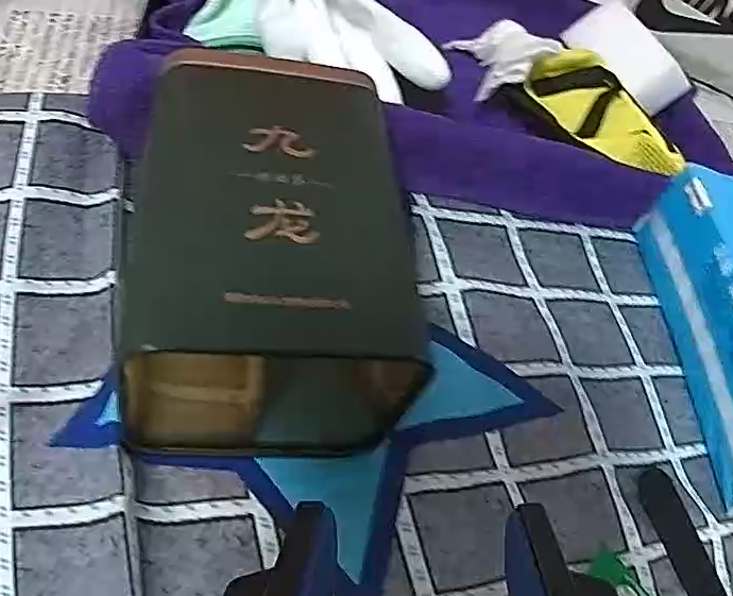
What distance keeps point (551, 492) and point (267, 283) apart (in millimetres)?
125

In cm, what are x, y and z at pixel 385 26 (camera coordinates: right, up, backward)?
(0.7, 12.6, -28.3)

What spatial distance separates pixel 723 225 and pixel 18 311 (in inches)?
11.07

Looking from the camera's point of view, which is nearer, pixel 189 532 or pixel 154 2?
pixel 189 532

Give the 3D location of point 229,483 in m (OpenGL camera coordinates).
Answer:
(-0.042, -0.055, -0.187)

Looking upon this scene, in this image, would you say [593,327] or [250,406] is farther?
[593,327]

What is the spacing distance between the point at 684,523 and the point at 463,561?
3.77 inches

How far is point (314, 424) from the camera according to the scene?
184 mm

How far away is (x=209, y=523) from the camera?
0.583 feet

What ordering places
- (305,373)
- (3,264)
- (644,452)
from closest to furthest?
(305,373), (3,264), (644,452)

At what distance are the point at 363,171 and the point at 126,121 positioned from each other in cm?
9.5

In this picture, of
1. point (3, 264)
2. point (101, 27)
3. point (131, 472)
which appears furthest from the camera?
point (101, 27)

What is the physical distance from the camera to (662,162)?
31.6cm

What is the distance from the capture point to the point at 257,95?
19.9cm

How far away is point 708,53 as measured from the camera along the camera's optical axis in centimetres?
46.6

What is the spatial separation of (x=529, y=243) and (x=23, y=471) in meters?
0.226

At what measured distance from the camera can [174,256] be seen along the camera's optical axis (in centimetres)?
15.6

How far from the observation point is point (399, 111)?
0.254m

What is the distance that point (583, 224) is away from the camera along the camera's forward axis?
310mm

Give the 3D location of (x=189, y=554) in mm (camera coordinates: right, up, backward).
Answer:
(-51, -71, -170)

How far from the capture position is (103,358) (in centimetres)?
19.6

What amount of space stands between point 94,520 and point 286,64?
0.158m
